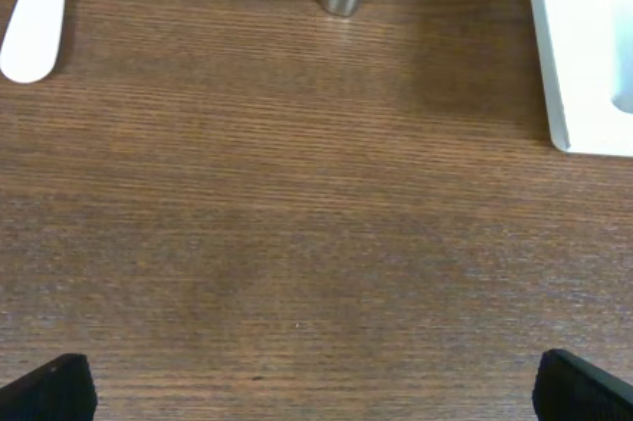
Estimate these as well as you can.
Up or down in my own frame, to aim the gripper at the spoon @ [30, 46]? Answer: up
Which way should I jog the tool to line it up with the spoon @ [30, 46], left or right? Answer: left
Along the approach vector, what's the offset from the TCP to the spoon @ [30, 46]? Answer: ~0.135 m
